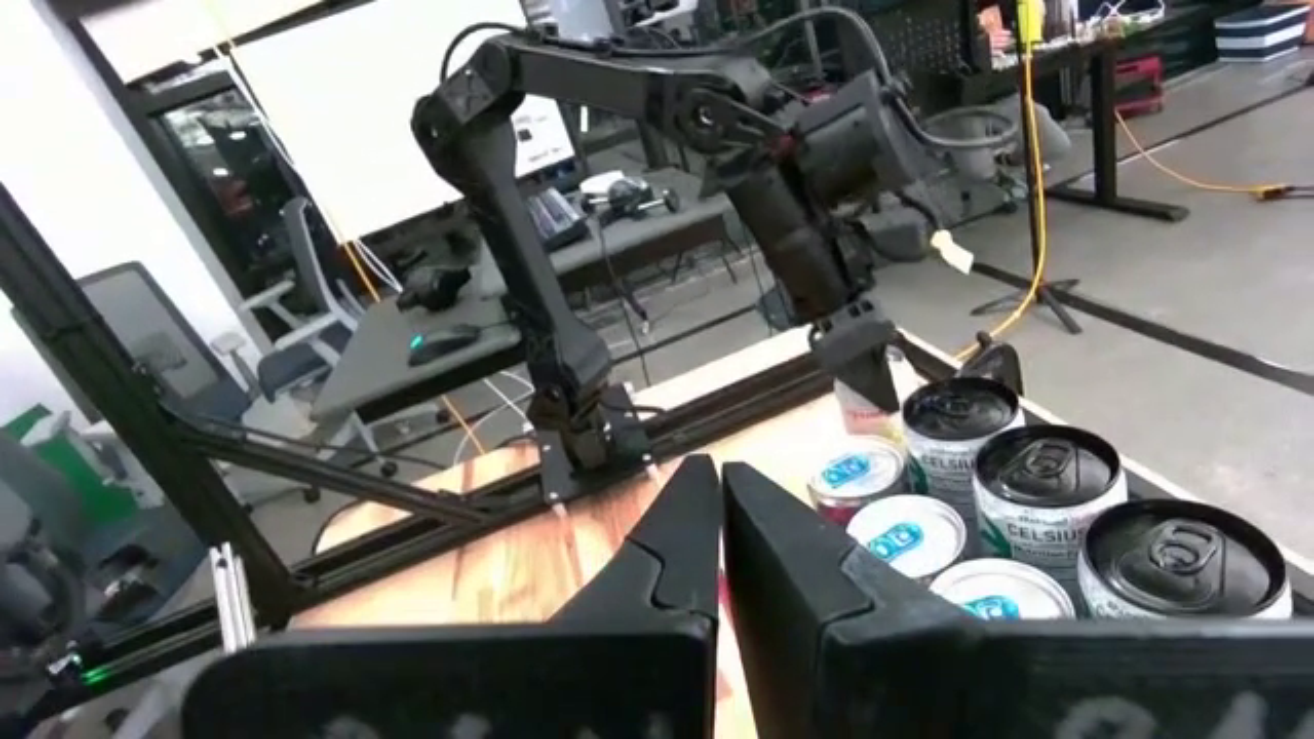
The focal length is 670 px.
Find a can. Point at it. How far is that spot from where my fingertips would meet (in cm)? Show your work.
Where the fingertips would meet: pixel (734, 482), depth ≈ 10.9 cm
Can: pixel (910, 530), depth ≈ 29.6 cm
Forward = object depth − fingertip depth = 29.6 − 10.9 = 18.7 cm
Right of the fingertips ≈ 9.7 cm
Down from the fingertips ≈ 5.4 cm
Distance = √(forward² + right² + down²) = √(18.7² + 9.7² + 5.4²) = 21.7 cm
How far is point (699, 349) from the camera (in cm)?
296.1
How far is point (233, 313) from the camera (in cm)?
307.8
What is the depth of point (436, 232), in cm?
312.7
